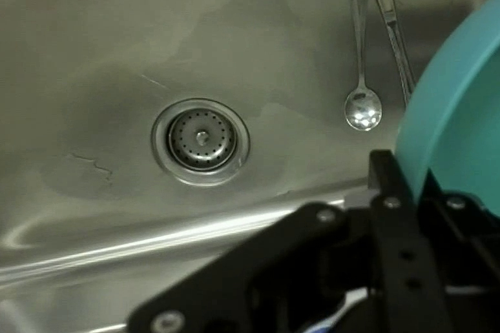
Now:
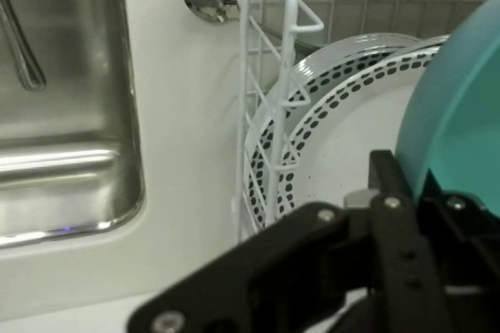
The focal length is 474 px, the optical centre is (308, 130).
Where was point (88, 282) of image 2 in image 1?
hidden
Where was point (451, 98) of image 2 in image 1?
moved
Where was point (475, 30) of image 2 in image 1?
moved
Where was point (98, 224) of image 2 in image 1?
out of view
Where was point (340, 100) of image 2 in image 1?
out of view
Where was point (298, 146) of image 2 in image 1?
out of view
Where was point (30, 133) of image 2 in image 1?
hidden
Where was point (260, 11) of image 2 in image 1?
out of view
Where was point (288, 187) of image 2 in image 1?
out of view
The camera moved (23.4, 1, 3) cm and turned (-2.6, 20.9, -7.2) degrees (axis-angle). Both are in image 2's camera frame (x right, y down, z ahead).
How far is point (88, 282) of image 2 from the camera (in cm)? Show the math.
In image 1: hidden, so can't triangulate
Depth ≈ 53.4 cm
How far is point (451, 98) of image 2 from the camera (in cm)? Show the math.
In image 1: it moved, so can't triangulate
Depth ≈ 13.7 cm
